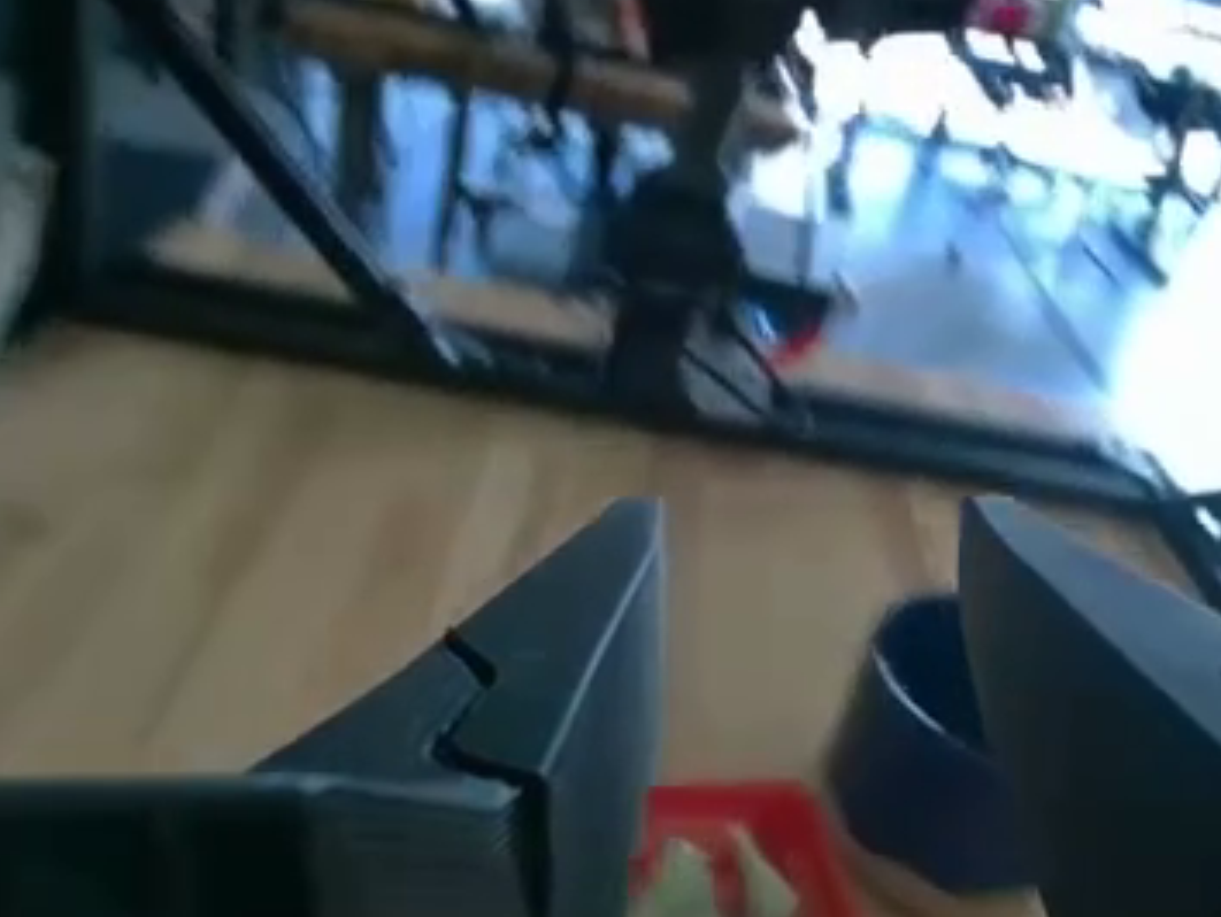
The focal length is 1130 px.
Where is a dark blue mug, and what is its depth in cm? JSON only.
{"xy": [919, 791], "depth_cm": 41.0}
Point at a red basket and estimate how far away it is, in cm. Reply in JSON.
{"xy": [774, 808], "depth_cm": 39.4}
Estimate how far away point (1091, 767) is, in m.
0.08
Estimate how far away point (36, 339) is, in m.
0.65
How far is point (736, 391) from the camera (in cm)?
74.2
